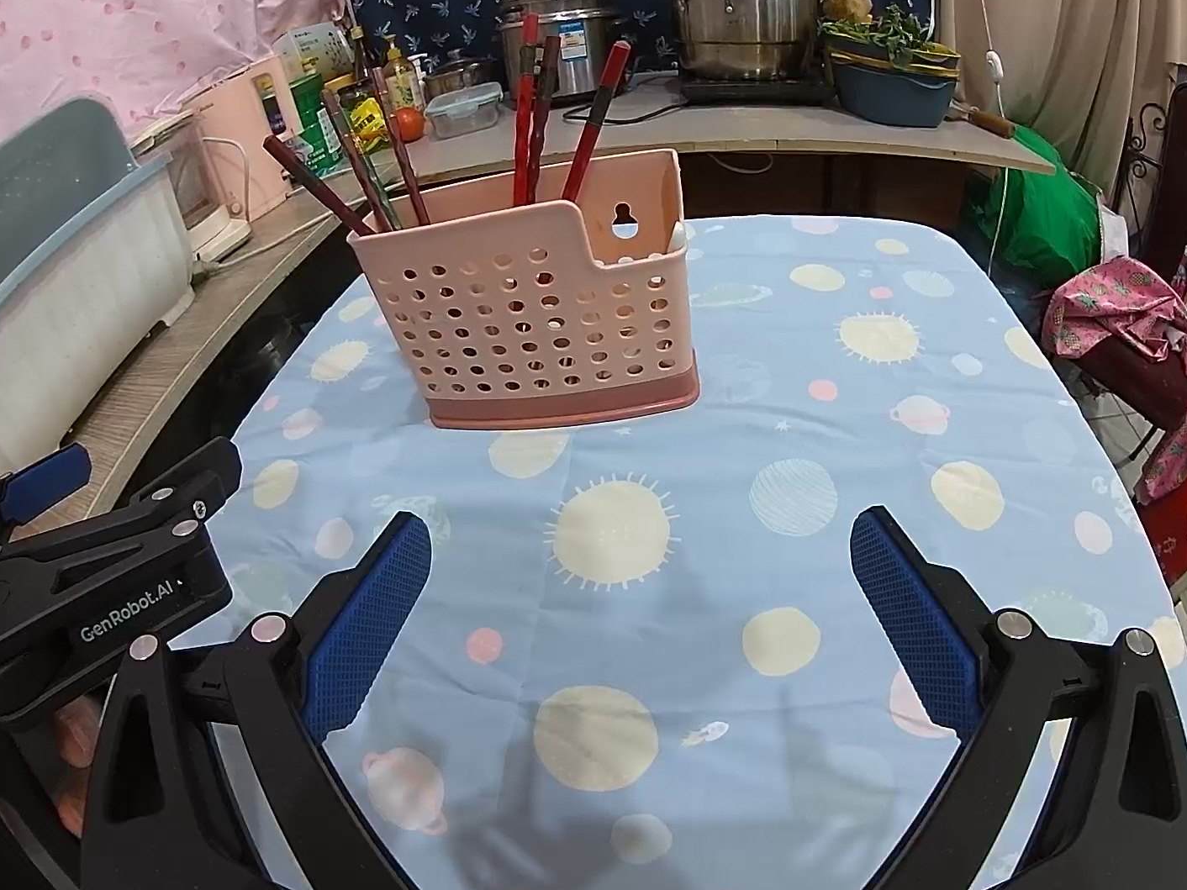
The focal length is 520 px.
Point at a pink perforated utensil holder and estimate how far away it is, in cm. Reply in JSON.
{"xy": [519, 318], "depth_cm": 27.9}
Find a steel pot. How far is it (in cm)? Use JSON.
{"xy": [579, 14], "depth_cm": 80.4}
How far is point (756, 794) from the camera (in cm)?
15.5
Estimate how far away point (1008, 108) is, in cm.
93.0
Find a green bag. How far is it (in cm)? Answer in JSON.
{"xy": [1051, 223], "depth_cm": 73.0}
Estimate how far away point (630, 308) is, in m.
0.284
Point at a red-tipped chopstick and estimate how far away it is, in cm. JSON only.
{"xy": [612, 75], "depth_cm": 19.8}
